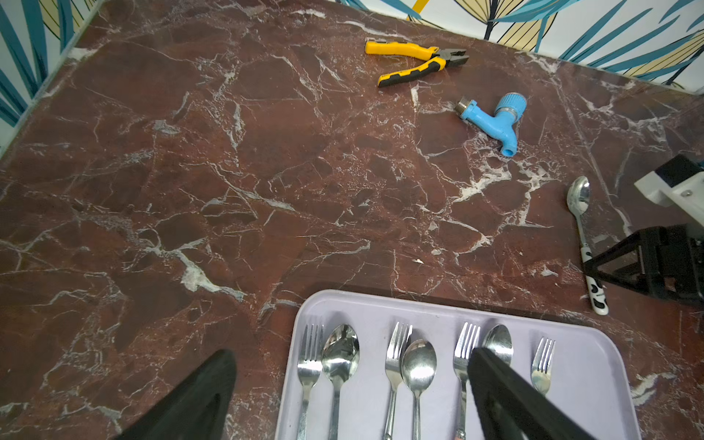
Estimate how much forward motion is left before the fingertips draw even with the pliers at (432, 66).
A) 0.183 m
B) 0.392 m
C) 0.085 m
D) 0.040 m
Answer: B) 0.392 m
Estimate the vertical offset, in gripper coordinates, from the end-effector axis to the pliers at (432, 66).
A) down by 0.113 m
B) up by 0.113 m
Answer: B) up by 0.113 m
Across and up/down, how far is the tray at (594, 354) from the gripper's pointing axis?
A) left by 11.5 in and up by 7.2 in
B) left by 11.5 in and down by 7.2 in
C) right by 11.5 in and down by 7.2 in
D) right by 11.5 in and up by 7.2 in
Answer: C) right by 11.5 in and down by 7.2 in
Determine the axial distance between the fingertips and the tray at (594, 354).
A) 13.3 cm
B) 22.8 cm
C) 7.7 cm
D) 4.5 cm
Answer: A) 13.3 cm
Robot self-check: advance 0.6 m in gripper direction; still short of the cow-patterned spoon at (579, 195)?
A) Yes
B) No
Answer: B) No
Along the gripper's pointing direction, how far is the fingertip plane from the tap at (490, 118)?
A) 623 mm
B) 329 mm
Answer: B) 329 mm
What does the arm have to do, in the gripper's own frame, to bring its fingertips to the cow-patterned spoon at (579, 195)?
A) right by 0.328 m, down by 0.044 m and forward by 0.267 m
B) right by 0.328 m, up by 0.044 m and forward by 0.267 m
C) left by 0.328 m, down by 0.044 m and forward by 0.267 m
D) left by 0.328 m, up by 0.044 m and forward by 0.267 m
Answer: A) right by 0.328 m, down by 0.044 m and forward by 0.267 m
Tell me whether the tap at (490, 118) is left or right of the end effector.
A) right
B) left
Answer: A) right
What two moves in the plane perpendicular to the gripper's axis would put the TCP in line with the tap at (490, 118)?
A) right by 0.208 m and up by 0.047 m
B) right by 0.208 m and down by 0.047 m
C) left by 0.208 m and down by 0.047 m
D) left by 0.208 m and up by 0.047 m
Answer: A) right by 0.208 m and up by 0.047 m
